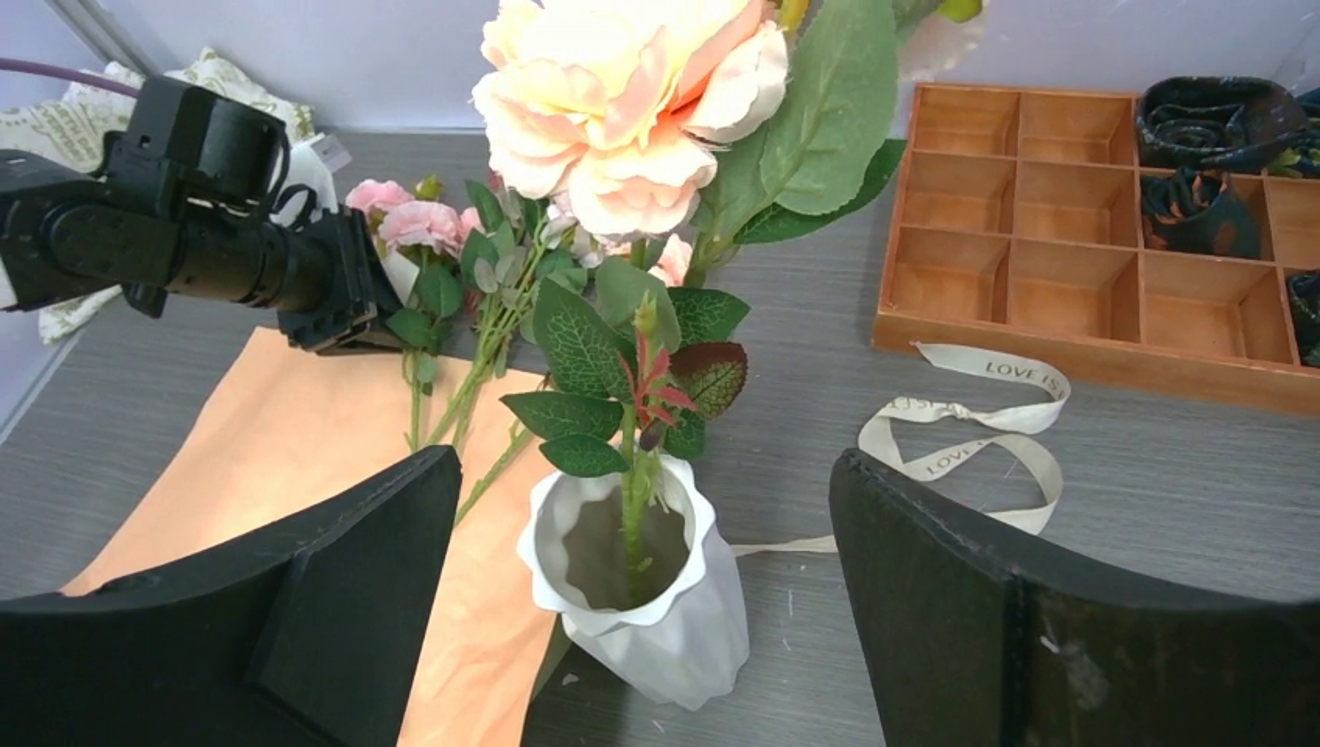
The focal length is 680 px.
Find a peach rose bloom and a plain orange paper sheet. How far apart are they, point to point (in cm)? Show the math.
Peach rose bloom: pixel (629, 81), depth: about 13.1 cm
Plain orange paper sheet: pixel (299, 427), depth: about 56.7 cm
Offset across the image: about 30.9 cm
Depth offset = 56.7 - 13.1 = 43.6 cm
Total distance = sqrt(offset across the image^2 + depth offset^2) = sqrt(30.9^2 + 43.6^2) = 53.4 cm
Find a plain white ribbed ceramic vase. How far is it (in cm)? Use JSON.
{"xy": [671, 645], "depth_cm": 25.3}
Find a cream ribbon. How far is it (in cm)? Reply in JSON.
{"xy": [987, 364], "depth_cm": 49.3}
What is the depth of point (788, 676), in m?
0.421
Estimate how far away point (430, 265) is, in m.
0.570
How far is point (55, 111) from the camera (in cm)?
65.2
